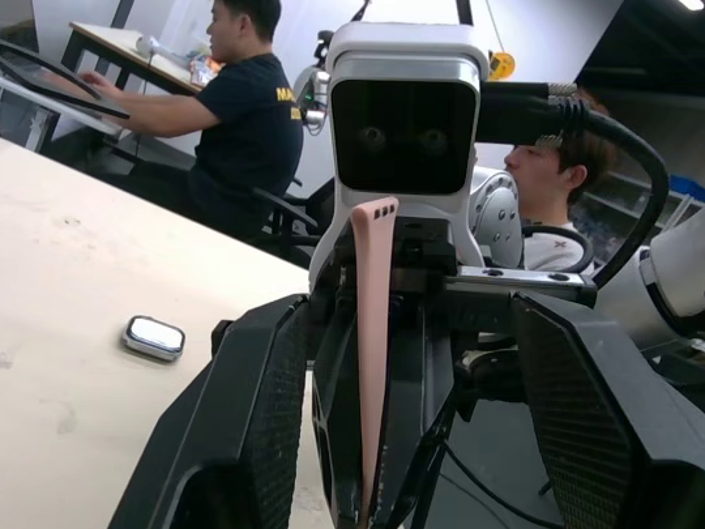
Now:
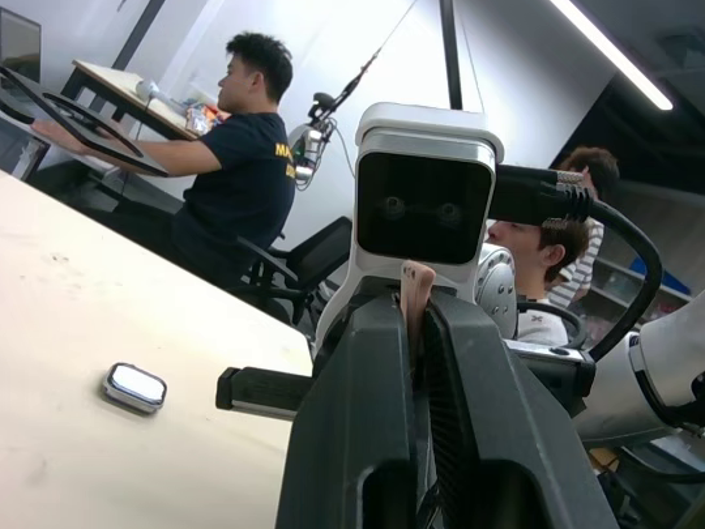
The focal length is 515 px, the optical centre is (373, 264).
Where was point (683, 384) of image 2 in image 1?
[696, 293]
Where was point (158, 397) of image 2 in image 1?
[177, 345]
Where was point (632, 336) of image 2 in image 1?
[643, 250]
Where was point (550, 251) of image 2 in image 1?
[571, 173]
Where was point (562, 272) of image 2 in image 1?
[586, 193]
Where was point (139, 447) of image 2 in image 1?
[161, 392]
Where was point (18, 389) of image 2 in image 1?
[41, 347]
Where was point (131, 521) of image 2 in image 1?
hidden
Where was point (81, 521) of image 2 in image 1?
[110, 462]
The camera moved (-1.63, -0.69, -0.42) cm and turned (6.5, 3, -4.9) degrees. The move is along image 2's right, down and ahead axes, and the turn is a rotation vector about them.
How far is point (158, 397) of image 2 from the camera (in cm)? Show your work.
In image 1: (177, 345)
Lens distortion: small
Without the rotation = (177, 345) rotated by (-6.5, -3, 4.9) degrees = (131, 389)
Parallax in x = 131 - 158 = -27 px
Pixels from centre = 131 - 373 = -242 px
Depth = (focal length * move right - pixels from centre * move ahead) / parallax = (515 * (-1.63) - (-242) * (-0.42)) / (-27) = (-839.45 - 101.64) / (-27) = -941.09 / (-27) = 34.9 cm
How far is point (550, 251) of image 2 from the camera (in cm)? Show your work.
In image 1: (571, 173)
Lens distortion: small
Without the rotation = (571, 173) rotated by (-6.5, -3, 4.9) degrees = (543, 249)
Parallax in x = 543 - 550 = -7 px, too small to triangulate
Depth: about 92.6 cm
